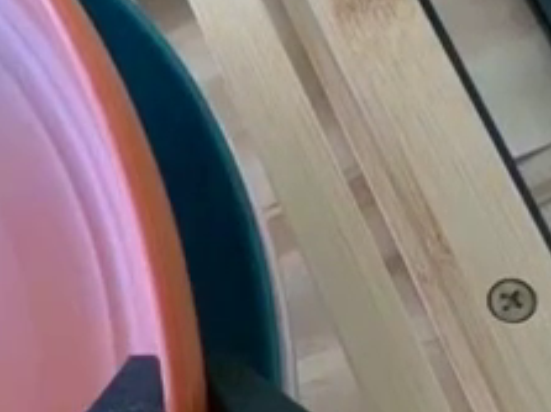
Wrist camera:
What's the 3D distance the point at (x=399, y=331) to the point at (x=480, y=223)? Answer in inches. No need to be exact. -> approx. 1 in
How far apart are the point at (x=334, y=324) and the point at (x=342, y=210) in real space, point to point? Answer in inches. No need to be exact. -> approx. 1 in
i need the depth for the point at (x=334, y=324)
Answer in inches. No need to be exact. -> approx. 7 in
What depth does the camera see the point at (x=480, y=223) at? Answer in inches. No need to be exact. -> approx. 7 in
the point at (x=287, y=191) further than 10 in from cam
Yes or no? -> no
